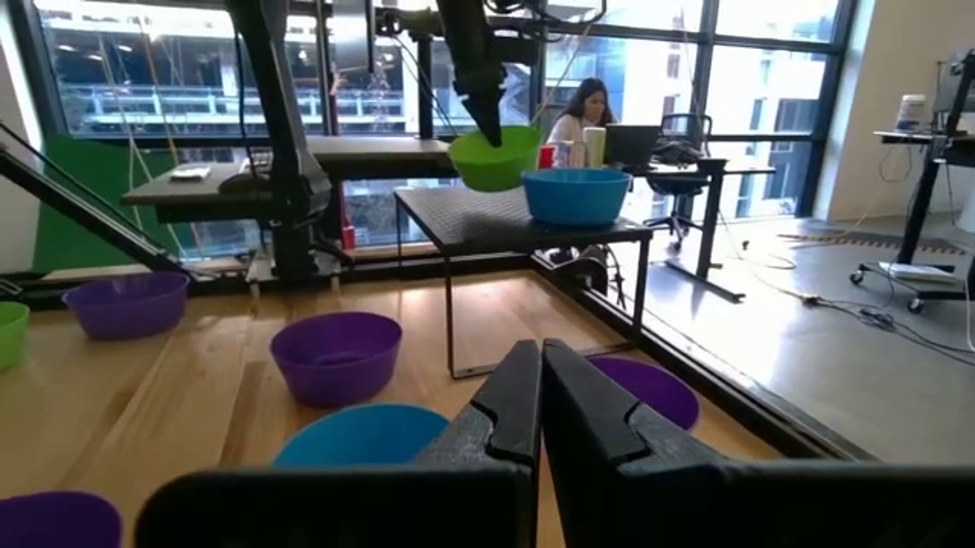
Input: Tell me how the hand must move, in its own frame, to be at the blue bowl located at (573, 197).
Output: It's 6.5 centimeters to the right, 4.3 centimeters down and 39.1 centimeters forward in the gripper's frame.
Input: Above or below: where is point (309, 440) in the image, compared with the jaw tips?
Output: In the image, point (309, 440) is below the jaw tips.
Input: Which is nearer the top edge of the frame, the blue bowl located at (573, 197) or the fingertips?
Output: The blue bowl located at (573, 197) is closer to the top edge than the fingertips.
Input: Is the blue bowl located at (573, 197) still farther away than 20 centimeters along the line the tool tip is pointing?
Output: yes
